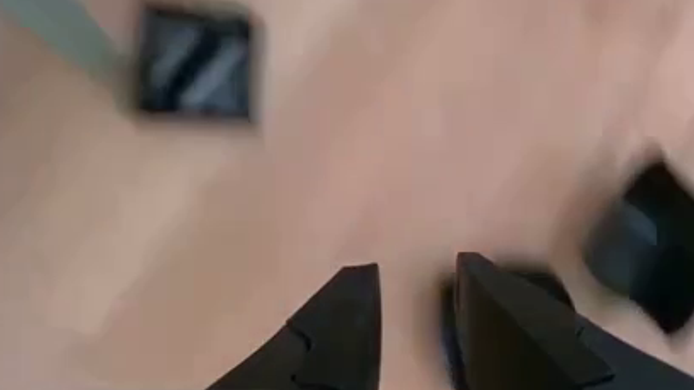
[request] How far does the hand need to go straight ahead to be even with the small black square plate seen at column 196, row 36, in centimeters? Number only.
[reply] 20.0
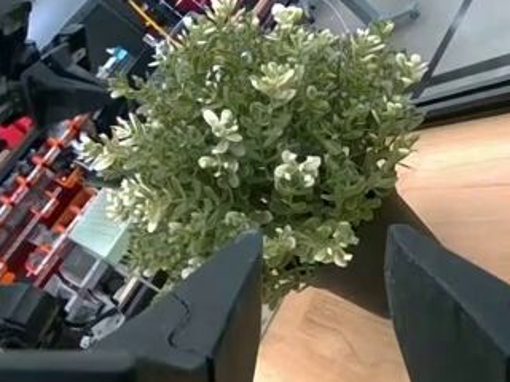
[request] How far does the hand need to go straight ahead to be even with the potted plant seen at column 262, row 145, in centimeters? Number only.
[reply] 13.9
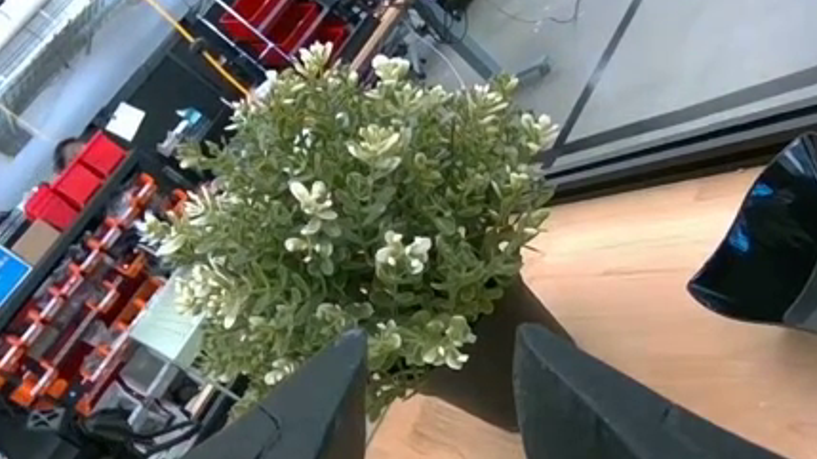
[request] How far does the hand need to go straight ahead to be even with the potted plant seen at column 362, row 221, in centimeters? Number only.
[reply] 13.9
